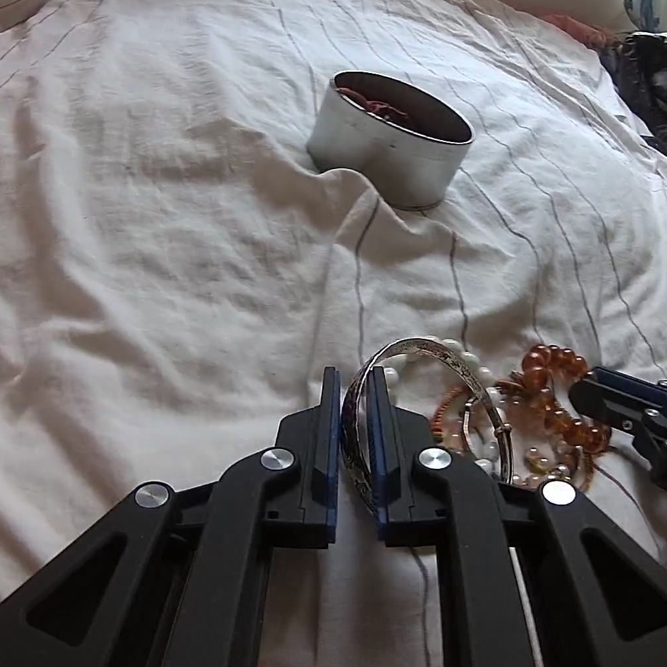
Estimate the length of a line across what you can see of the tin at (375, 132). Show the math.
Physical span ≈ 8.9 cm
Opposite edges: (321, 105), (456, 173)
Apparent span = sqrt((456 - 321)^2 + (173 - 105)^2) = 151 px
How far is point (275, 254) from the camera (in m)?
0.167
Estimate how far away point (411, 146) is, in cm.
20.8
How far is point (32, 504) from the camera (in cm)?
7.5
